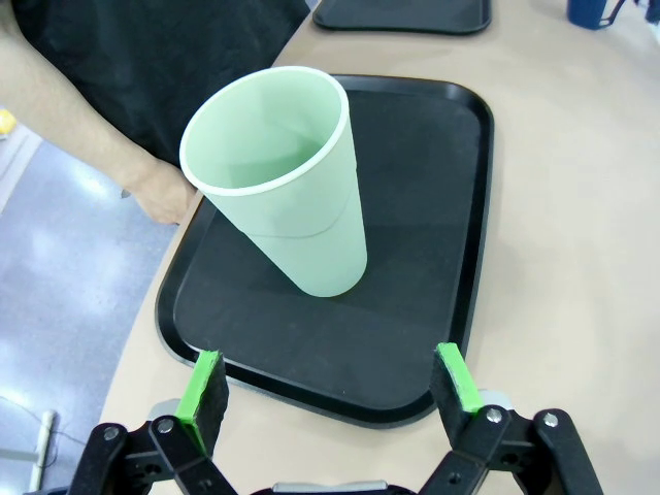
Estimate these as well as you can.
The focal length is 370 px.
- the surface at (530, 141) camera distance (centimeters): 32.2
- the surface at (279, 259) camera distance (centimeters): 22.6
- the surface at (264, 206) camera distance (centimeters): 16.2
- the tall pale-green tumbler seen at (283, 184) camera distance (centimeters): 15.0
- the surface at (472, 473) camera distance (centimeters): 6.9
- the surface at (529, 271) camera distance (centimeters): 26.9
